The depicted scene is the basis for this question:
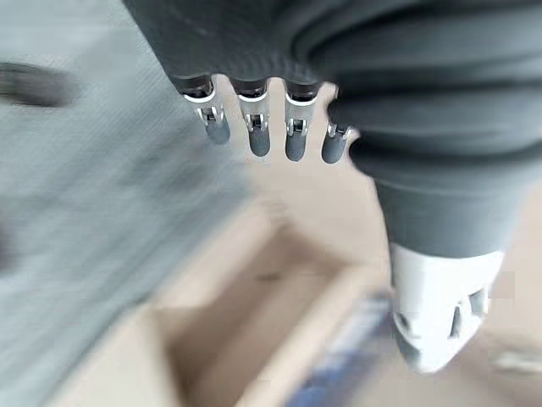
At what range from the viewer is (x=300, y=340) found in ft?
1.615

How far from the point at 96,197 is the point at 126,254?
6.30 inches

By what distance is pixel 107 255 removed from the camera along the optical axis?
640 mm

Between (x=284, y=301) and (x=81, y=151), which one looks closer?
(x=81, y=151)

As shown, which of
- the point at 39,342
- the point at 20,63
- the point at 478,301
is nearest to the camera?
the point at 478,301

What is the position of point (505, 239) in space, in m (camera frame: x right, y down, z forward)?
(0.047, 0.004, 0.055)

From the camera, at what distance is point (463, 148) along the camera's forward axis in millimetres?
45

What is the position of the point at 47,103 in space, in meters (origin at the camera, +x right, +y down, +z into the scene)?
(-0.428, -0.213, 0.491)

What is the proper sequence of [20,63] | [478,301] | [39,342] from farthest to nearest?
[39,342], [20,63], [478,301]

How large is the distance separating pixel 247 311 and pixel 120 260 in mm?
372

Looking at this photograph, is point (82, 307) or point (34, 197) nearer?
point (34, 197)

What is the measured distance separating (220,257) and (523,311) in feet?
2.094

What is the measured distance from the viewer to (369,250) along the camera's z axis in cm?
50.1

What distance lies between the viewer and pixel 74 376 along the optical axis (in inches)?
26.86

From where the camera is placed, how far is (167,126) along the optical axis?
2.039 feet

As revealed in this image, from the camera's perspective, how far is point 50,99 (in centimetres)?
49.1

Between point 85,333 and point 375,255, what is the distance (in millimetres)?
721

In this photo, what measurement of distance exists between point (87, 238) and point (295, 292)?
0.504 metres

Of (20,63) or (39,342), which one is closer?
(20,63)

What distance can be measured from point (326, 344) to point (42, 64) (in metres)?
0.750

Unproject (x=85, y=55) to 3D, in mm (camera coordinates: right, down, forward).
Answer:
(-362, -306, 498)

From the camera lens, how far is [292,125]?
0.517ft

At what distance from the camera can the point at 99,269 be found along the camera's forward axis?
2.094 feet
